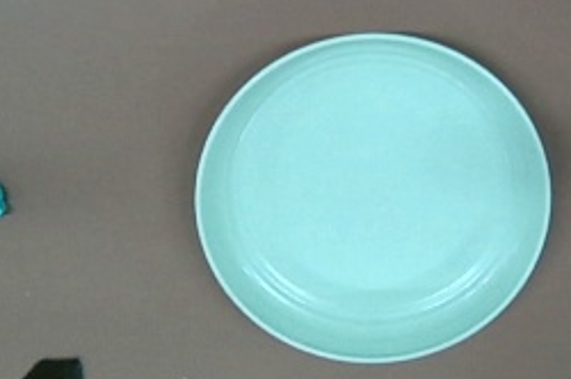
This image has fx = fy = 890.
teleop here, will the blue plate seen at (373, 195) fit between the pads at 31cm open? Return a boolean. True
